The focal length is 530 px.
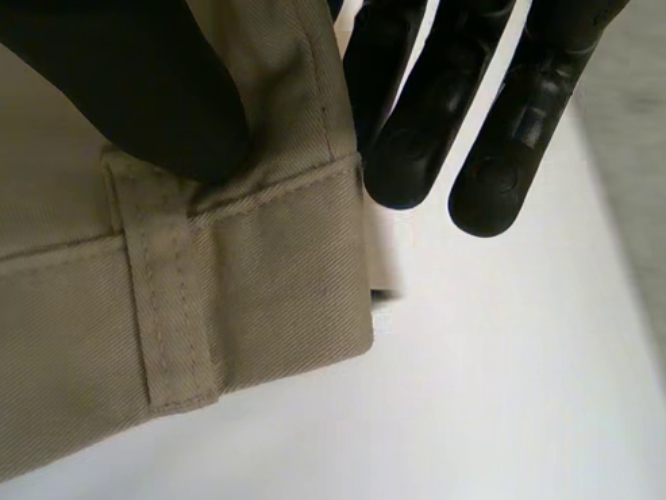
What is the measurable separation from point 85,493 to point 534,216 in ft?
1.509

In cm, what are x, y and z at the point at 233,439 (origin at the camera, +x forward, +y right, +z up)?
(21.0, -3.9, -7.4)

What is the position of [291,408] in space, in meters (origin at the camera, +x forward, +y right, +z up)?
(0.234, -0.018, -0.068)

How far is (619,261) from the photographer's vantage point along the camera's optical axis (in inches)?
24.69

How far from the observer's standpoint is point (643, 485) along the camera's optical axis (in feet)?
1.836

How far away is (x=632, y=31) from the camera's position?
1.919ft

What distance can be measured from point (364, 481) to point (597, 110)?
1.802 ft

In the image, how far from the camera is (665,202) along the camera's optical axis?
60.8 centimetres

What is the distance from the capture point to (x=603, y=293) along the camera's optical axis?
0.600 metres

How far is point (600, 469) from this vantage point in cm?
49.1

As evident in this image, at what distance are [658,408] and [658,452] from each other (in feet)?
0.157

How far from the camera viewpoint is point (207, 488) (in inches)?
7.82

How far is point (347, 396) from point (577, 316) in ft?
1.194

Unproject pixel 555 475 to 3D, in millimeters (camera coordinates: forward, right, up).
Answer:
(425, 174, -175)

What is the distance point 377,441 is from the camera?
0.891 ft

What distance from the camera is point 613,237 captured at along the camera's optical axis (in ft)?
2.071

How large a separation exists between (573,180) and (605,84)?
122mm

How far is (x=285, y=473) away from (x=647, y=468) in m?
0.512
